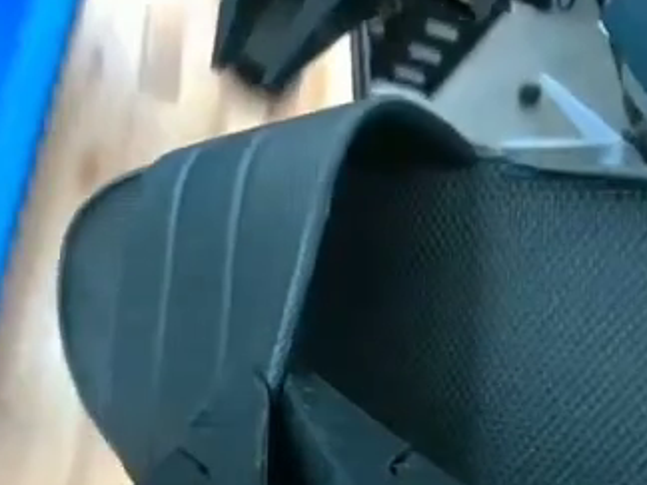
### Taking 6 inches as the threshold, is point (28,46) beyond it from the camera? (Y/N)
Y

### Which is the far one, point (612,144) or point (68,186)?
point (612,144)

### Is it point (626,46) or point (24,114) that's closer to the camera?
point (24,114)

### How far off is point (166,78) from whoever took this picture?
approximately 24.6 inches

